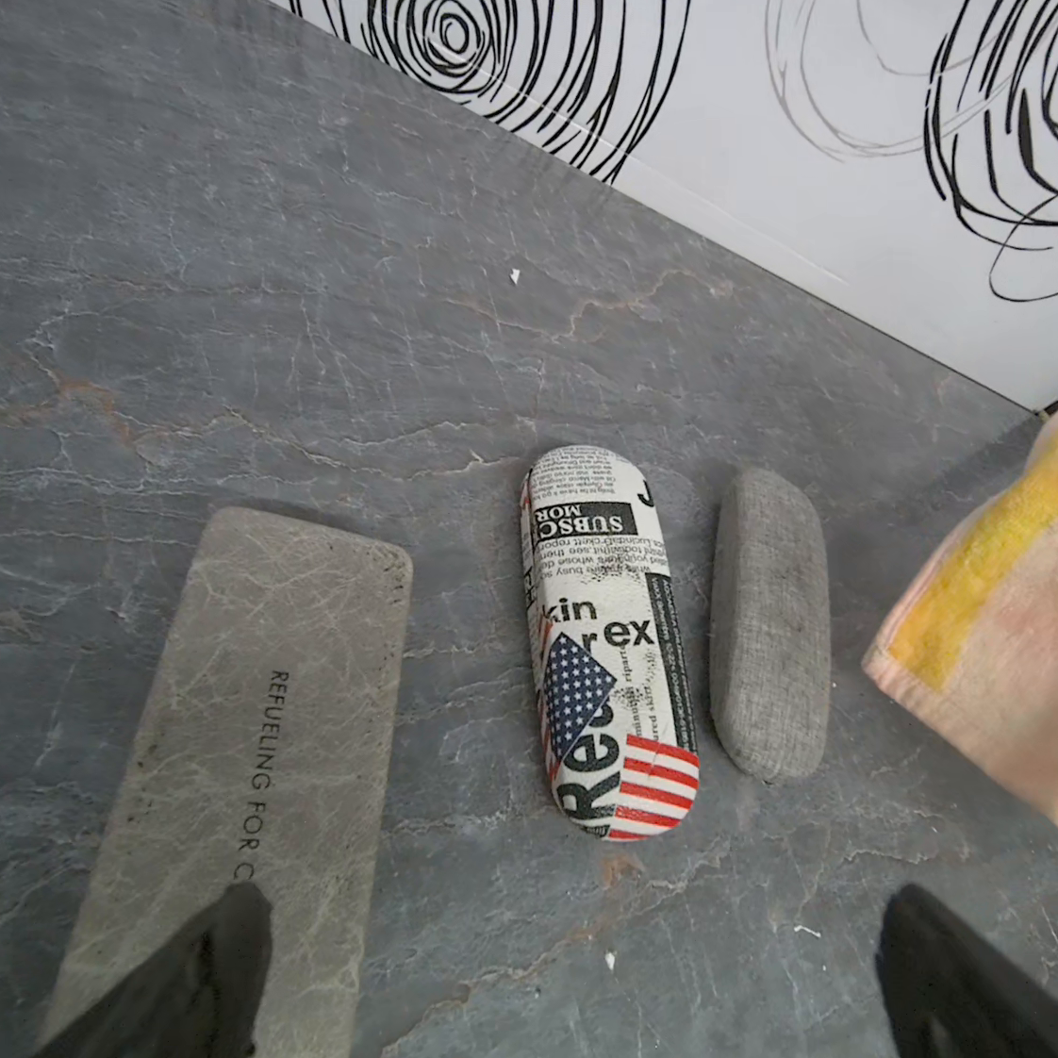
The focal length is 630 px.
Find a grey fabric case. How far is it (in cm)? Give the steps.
Position in the image: (769, 621)
Endpoints: (770, 471), (770, 782)
Size in the image = 782 - 471 = 311 px
Physical size ≈ 15.6 cm
Distance from the camera = focal length × physical size / size in the image = 630 × 15.6 / 311 = 31.6 cm
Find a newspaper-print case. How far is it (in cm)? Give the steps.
Position in the image: (611, 650)
Endpoints: (582, 444), (631, 841)
Size in the image = √((631 - 582)² + (841 - 444)²) = 400 px
Physical size ≈ 15.7 cm
Distance from the camera = focal length × physical size / size in the image = 630 × 15.7 / 400 = 24.7 cm
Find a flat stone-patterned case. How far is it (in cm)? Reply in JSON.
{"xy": [267, 738], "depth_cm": 18.1}
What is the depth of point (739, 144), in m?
0.494
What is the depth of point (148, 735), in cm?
16.7
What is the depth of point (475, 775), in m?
0.237
